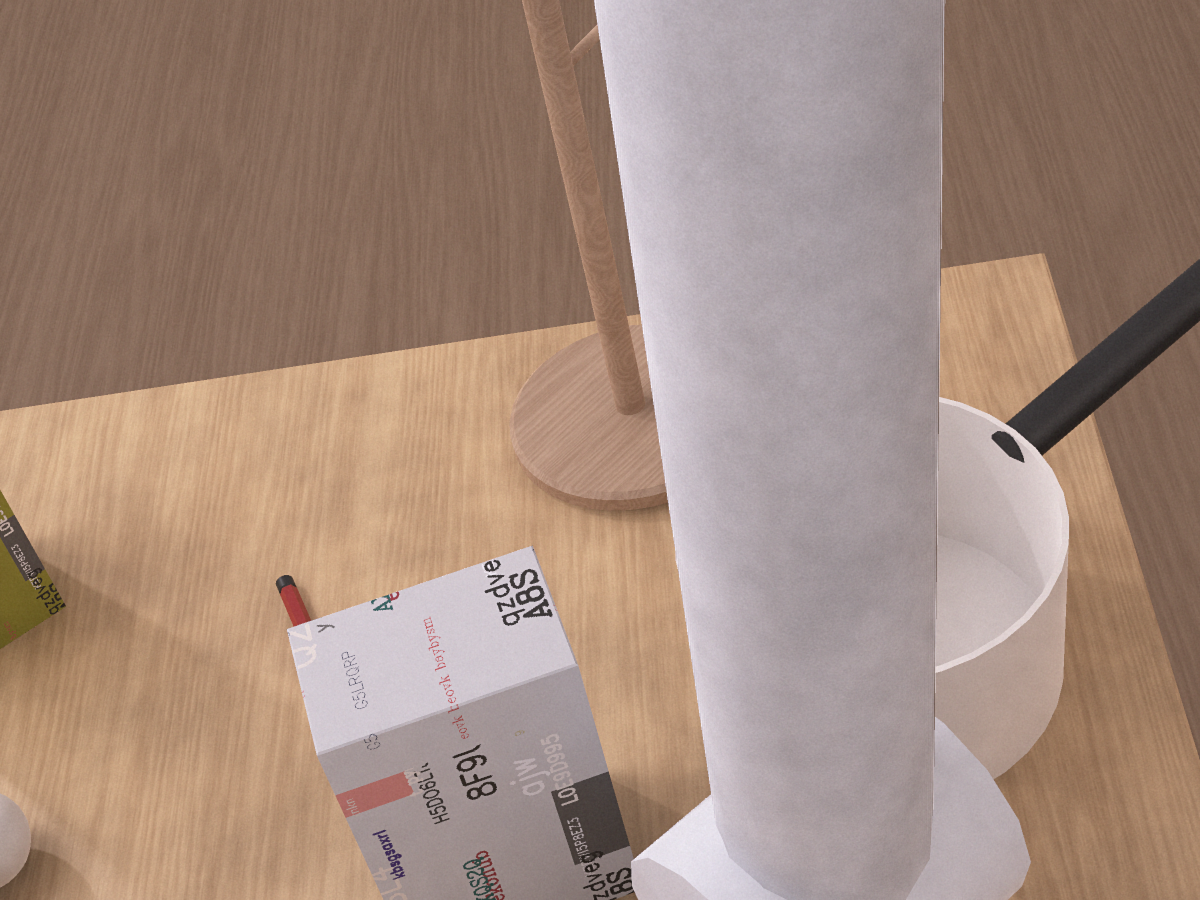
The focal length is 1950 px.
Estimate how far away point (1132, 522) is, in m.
1.778
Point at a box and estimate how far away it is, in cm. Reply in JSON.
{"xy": [465, 740], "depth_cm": 74.8}
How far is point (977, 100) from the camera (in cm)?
225.7
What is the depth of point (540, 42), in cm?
87.5
